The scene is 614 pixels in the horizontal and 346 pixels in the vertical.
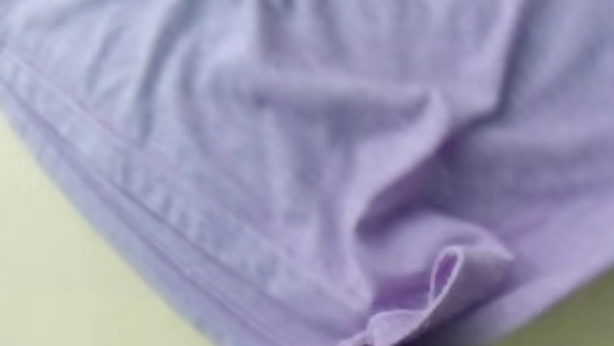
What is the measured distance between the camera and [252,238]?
0.644 ft

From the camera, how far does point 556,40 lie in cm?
17.3

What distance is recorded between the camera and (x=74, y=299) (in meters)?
0.230

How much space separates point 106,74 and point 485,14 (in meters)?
0.198

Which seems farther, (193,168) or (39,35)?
(39,35)

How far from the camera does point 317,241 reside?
185mm

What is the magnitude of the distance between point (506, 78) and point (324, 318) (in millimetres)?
118

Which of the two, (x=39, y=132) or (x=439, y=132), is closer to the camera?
(x=439, y=132)

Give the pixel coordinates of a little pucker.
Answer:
(456, 271)

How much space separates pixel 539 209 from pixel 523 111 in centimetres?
3.8

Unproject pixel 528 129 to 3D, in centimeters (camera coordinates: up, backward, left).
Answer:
(1.8, -16.6, -8.2)

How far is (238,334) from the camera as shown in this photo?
7.57 inches

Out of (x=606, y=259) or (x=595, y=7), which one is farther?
(x=595, y=7)

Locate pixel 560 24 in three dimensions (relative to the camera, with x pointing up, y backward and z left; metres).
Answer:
(0.065, -0.173, -0.102)

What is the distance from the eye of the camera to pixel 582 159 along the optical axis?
158 mm

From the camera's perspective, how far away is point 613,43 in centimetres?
16.4

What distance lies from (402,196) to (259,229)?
0.198 feet

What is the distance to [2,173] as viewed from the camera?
0.274m
